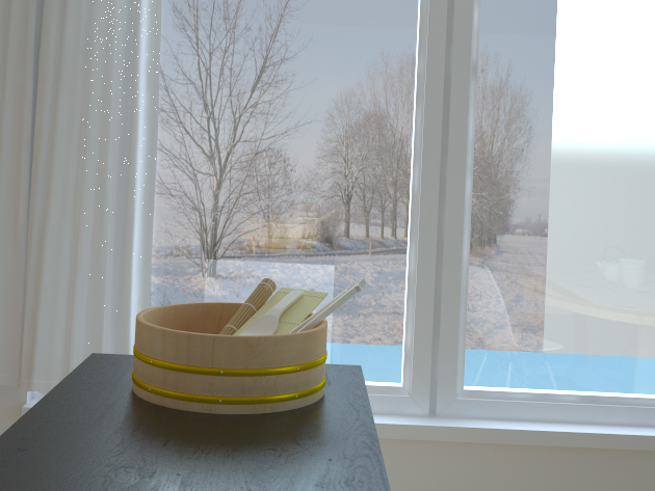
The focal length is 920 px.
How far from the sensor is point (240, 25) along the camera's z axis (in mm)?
3126

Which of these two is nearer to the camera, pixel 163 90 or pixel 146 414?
pixel 146 414

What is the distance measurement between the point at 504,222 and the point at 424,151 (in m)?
0.38

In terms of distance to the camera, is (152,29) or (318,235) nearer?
(152,29)

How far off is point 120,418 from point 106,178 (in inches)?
59.0

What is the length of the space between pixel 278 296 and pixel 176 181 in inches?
50.3

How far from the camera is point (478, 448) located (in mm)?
3187

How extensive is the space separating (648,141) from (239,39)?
1466 millimetres

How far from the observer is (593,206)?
3209 millimetres

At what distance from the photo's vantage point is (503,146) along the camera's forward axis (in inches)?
125

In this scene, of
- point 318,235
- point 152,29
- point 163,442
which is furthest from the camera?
point 318,235

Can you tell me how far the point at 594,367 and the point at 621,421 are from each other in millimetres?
197

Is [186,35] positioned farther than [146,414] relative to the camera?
Yes

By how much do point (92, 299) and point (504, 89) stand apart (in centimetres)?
156

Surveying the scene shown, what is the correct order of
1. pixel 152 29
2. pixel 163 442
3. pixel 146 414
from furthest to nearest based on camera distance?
pixel 152 29 > pixel 146 414 > pixel 163 442

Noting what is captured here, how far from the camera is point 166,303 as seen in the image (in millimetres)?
3217

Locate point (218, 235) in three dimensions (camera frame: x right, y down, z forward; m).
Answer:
(-0.38, -0.04, 3.20)

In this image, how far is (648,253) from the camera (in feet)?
10.6

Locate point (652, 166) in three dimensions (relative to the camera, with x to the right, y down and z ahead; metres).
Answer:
(1.13, -0.28, 3.20)

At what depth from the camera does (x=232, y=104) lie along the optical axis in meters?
3.15

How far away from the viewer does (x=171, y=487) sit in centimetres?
131

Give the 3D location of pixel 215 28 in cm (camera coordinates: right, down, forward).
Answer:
(-39, -75, 313)

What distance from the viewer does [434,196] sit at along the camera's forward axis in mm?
3163
